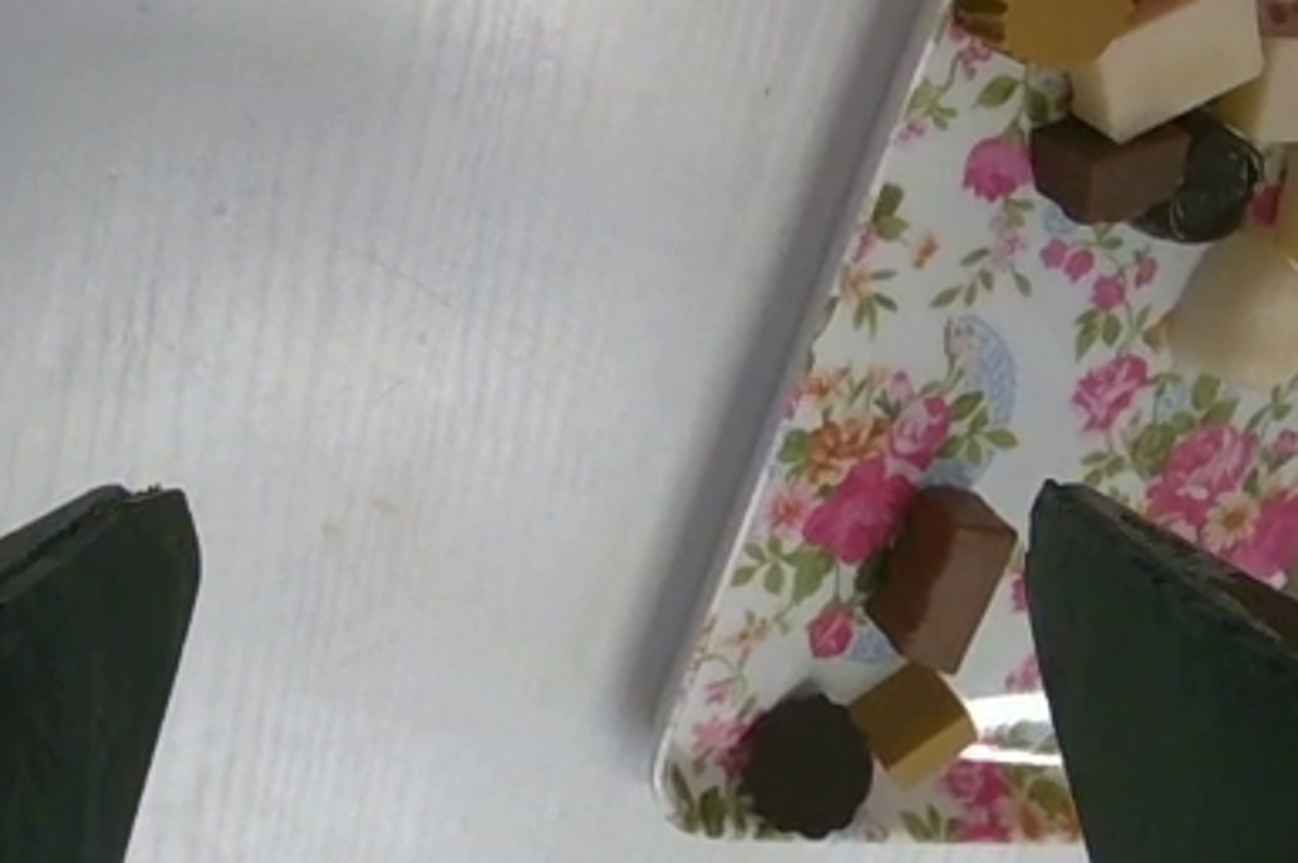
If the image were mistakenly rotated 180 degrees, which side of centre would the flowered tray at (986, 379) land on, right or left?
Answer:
left
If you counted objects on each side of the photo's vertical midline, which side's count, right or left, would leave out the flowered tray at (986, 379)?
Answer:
left
